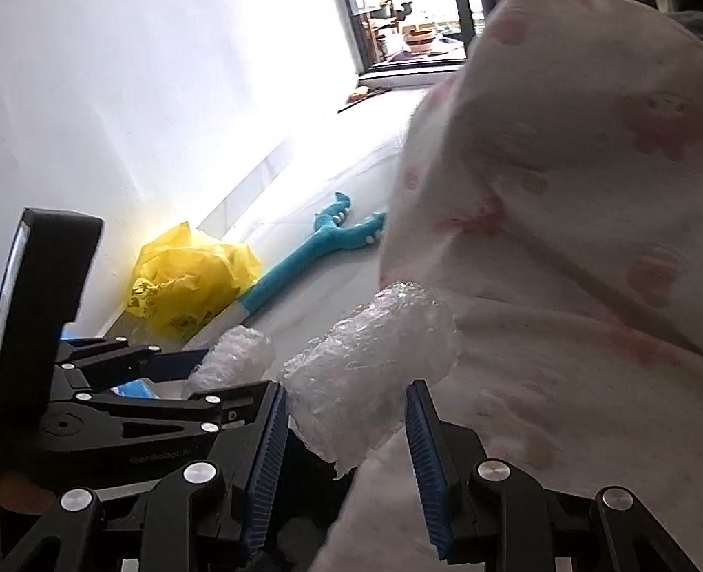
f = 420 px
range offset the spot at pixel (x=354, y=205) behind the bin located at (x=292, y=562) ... 725 mm
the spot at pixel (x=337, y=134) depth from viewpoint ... 1710 mm
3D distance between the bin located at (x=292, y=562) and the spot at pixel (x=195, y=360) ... 444 mm
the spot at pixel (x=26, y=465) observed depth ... 107 mm
